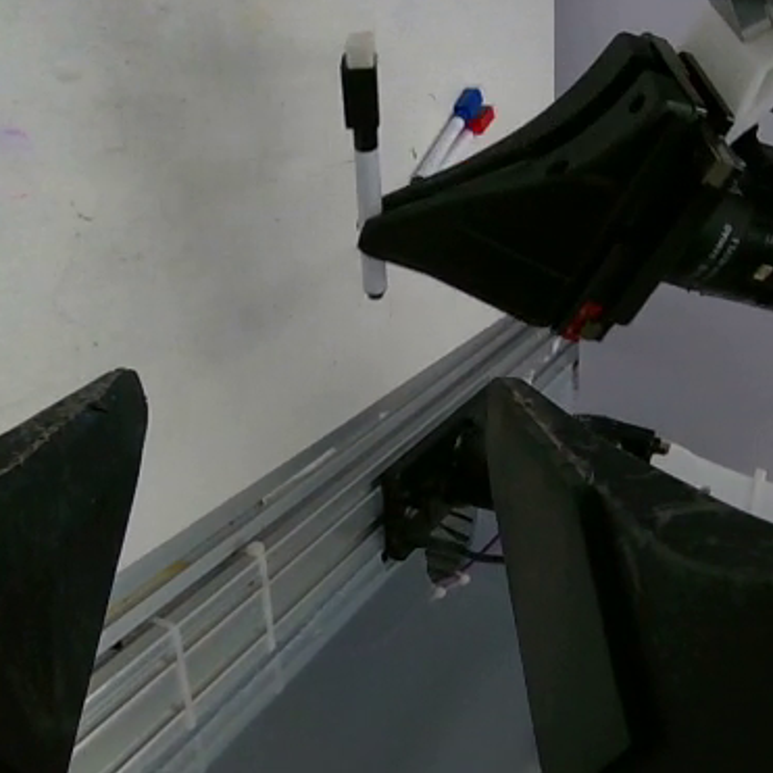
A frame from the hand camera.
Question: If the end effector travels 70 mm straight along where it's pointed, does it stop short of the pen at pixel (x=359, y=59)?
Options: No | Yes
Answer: Yes

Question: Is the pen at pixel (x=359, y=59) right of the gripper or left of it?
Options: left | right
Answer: right

